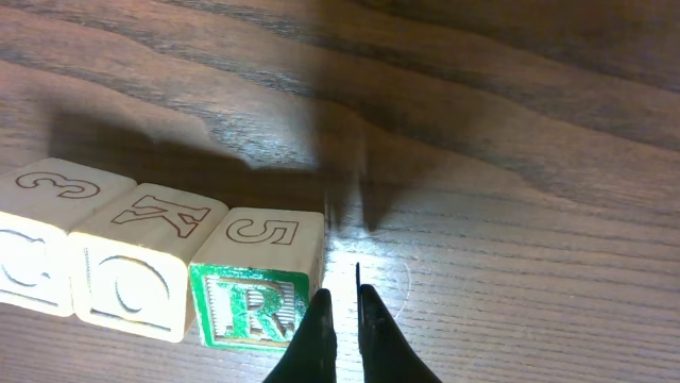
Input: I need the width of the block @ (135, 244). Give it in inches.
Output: 1.2
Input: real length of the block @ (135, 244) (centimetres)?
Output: 4.2
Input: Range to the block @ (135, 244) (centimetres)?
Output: 8.4
